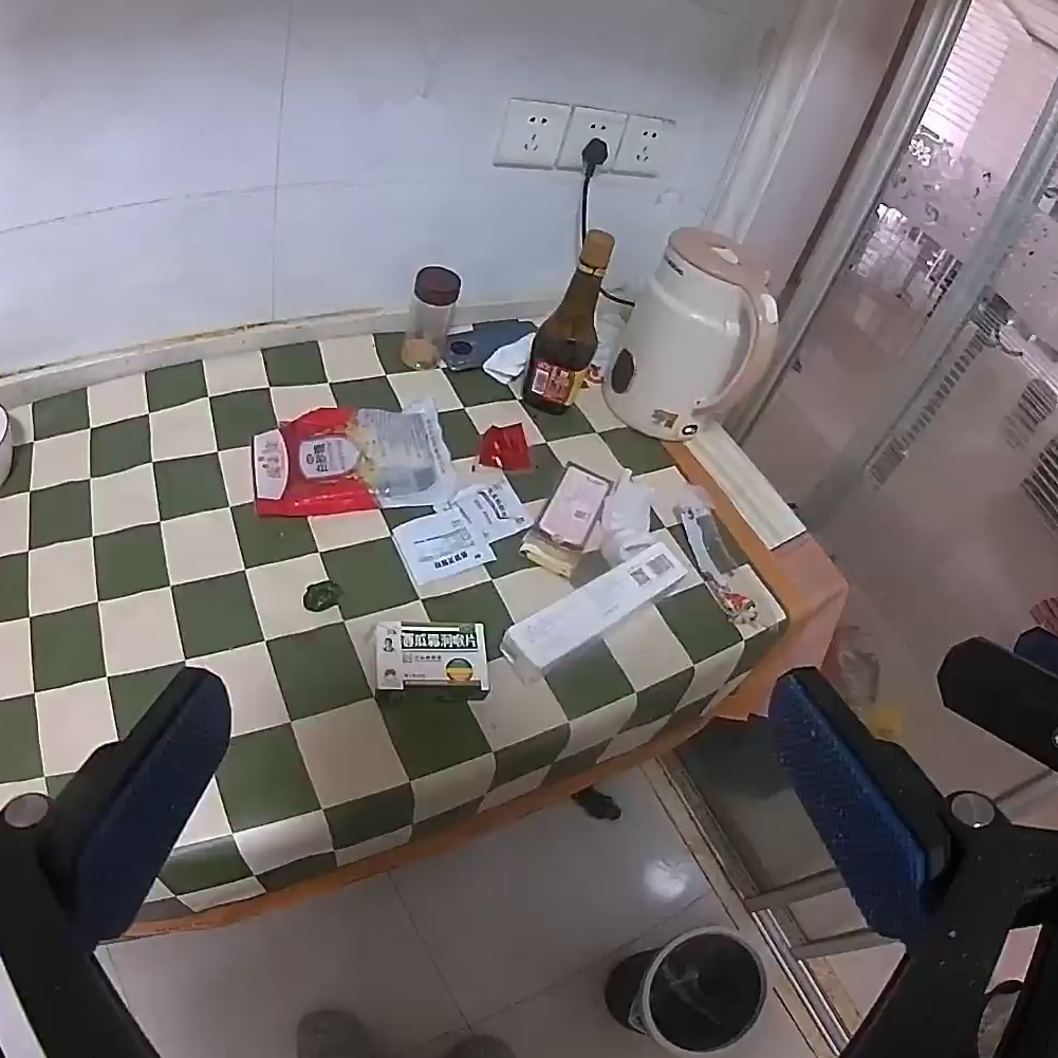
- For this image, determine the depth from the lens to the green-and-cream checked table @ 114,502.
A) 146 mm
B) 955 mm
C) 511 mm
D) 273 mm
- C) 511 mm
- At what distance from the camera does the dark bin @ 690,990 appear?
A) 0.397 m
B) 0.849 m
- B) 0.849 m
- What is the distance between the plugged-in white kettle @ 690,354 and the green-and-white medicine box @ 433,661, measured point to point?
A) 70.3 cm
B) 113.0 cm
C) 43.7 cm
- C) 43.7 cm
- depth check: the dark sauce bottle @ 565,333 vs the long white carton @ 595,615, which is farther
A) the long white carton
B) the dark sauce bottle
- B) the dark sauce bottle
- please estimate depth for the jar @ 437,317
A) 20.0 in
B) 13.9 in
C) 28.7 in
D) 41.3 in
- C) 28.7 in
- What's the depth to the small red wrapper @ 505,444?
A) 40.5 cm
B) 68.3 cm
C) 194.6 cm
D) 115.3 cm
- B) 68.3 cm
